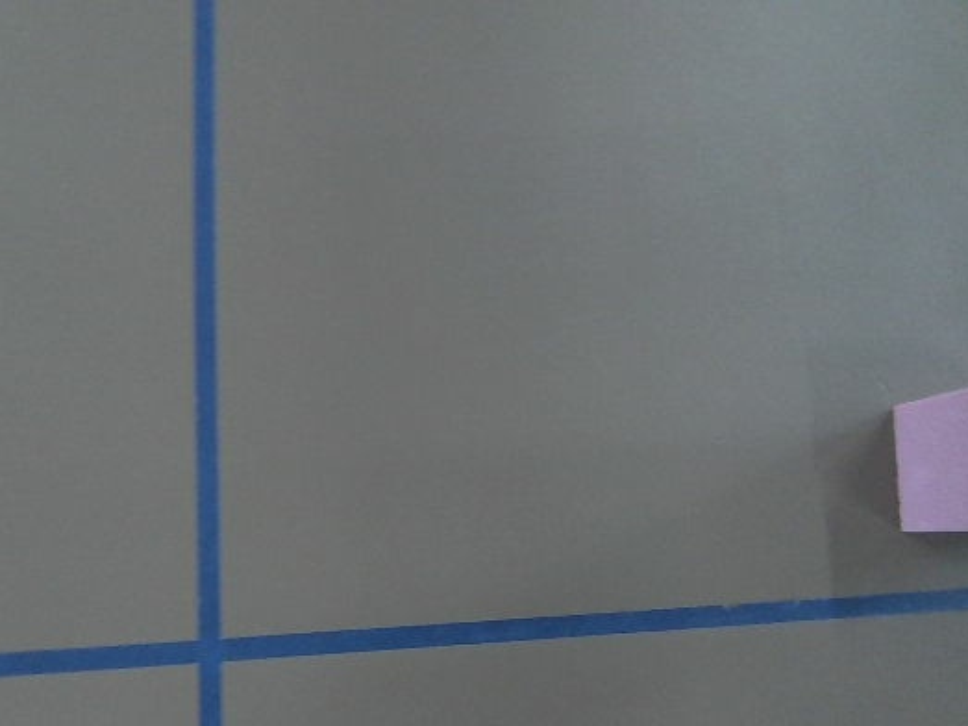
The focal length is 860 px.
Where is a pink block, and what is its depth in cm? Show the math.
Pixel: (933, 426)
Edges: (935, 397), (935, 530)
Span in the image = 530 − 397 = 133 px
Actual span ≈ 6.0 cm
Depth = focal length × actual span / span in the image = 860 × 6.0 / 133 = 38.8 cm
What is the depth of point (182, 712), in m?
0.37
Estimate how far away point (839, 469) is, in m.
0.41
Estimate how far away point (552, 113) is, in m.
0.42
